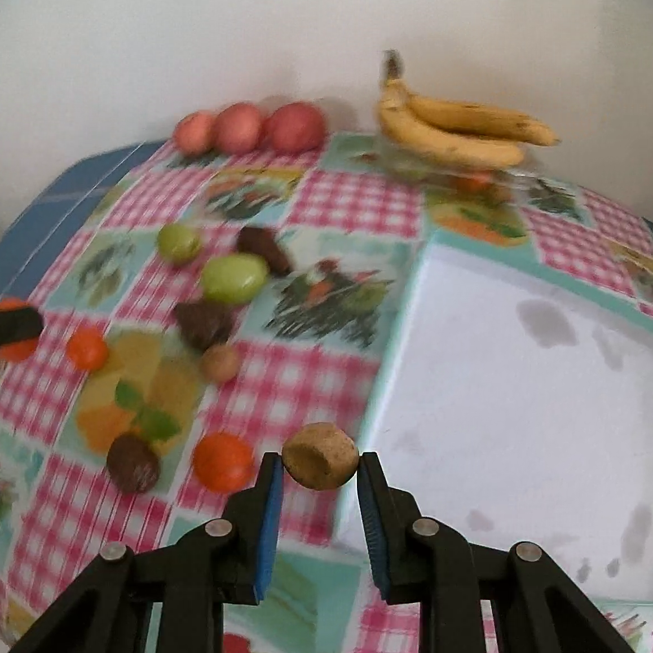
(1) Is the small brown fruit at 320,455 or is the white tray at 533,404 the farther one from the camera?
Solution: Farther: the white tray
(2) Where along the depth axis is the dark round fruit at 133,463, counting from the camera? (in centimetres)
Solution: I'd say 17.8 cm.
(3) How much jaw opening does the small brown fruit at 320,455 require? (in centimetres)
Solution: It's about 2.4 cm across.
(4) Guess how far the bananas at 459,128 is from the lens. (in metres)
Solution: That's 0.284 m.
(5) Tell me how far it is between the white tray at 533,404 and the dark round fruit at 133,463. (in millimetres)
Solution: Around 257 mm.
